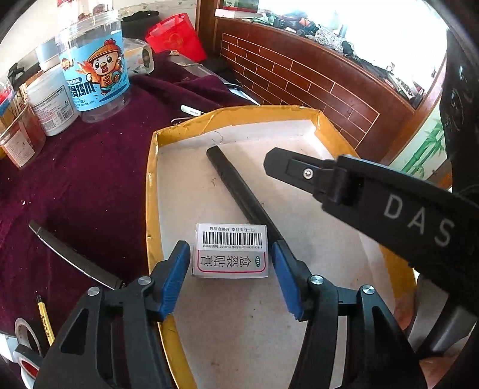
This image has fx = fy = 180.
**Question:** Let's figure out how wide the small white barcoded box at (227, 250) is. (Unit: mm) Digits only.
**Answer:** 45

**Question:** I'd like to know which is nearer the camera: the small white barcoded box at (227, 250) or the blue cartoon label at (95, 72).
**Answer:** small white barcoded box

